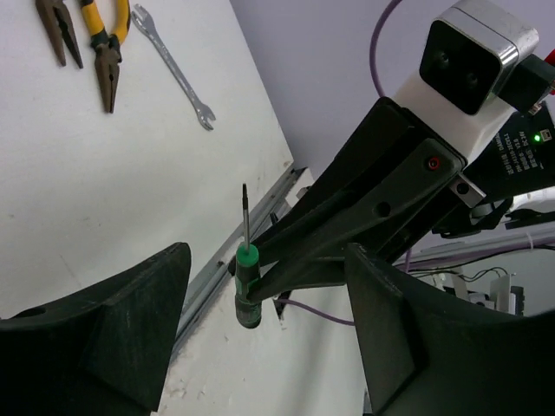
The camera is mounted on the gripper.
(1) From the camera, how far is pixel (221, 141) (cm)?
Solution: 51.0 centimetres.
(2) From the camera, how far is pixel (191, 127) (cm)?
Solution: 44.9 centimetres.
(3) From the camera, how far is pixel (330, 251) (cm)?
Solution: 18.0 centimetres.
